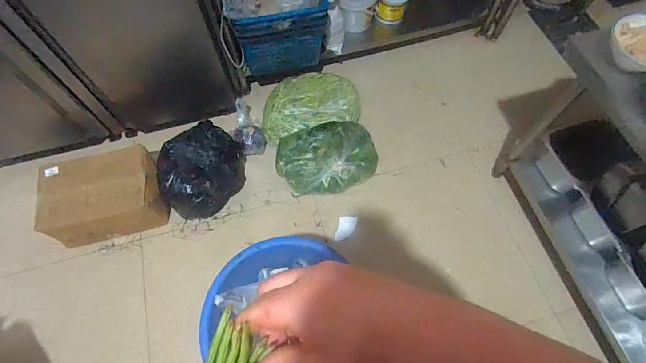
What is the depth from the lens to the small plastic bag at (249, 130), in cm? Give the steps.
Opposite edges: (236, 100), (263, 153)
Real size across the view ≈ 29.2 cm
Apparent size = √((263 - 236)² + (153 - 100)²) = 59 px
Focal length ≈ 350 px
Distance = focal length · real size / apparent size = 350 · 29.2 / 59 = 173.2 cm
